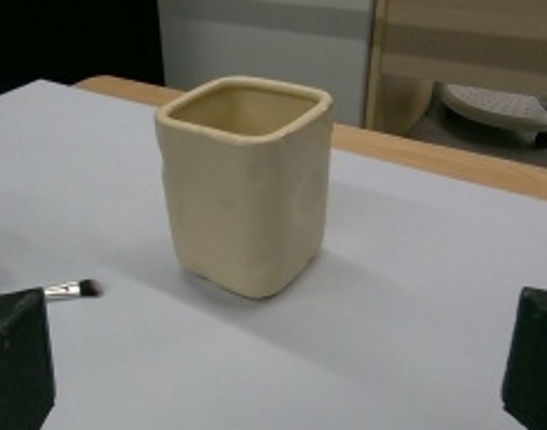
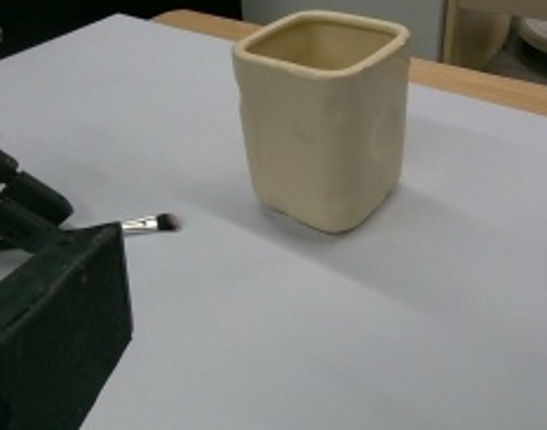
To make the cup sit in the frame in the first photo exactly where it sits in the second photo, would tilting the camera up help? no
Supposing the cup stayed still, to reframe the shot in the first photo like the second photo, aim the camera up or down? down
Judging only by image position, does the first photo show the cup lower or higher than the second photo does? lower
